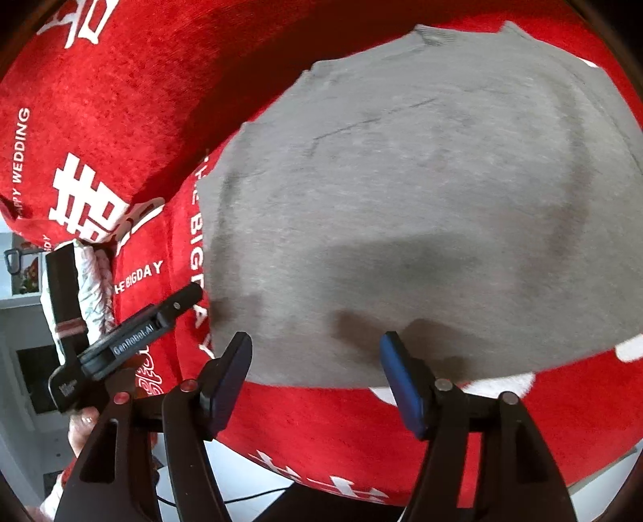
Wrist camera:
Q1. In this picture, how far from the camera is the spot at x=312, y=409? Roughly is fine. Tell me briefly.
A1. 215 mm from the camera.

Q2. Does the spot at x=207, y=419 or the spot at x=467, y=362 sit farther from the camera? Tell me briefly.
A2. Farther: the spot at x=467, y=362

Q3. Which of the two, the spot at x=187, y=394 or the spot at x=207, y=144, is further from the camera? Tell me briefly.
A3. The spot at x=207, y=144 sits farther back.

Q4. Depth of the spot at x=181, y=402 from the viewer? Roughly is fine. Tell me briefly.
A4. About 67 mm from the camera.

